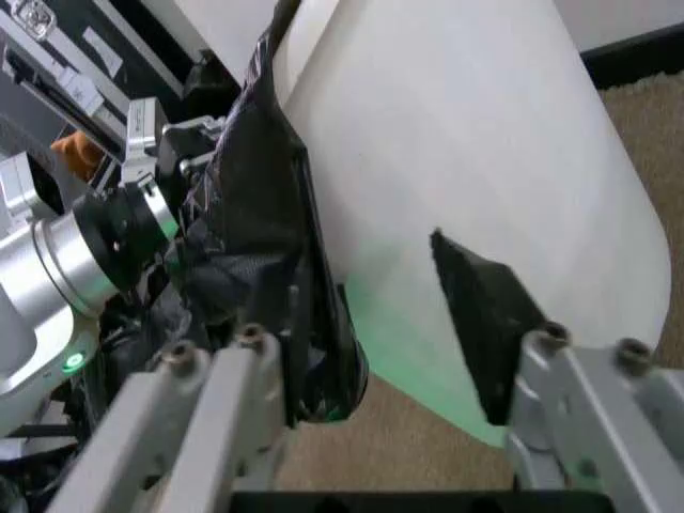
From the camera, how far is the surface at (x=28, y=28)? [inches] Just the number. 40.2
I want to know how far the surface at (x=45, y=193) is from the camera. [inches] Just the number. 11.7
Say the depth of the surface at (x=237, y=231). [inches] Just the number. 5.5
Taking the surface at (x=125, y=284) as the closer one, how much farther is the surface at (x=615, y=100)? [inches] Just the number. 7.5
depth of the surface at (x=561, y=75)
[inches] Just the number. 6.5
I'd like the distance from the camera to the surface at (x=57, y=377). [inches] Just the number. 10.3
